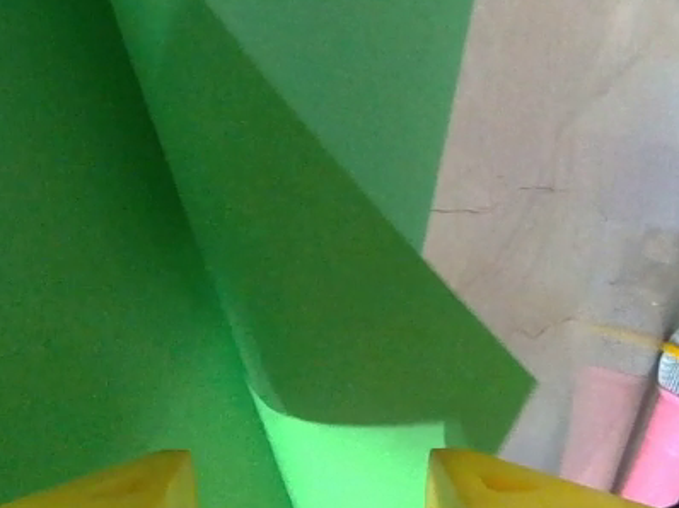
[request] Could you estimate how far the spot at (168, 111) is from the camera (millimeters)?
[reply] 80 mm
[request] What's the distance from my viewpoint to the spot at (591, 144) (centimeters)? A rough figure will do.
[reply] 22 cm
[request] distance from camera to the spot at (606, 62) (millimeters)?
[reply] 209 mm
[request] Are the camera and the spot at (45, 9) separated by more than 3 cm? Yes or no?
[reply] Yes
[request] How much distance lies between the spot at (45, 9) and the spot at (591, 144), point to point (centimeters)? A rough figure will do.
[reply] 19 cm
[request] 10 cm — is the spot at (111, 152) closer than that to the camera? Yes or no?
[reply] Yes
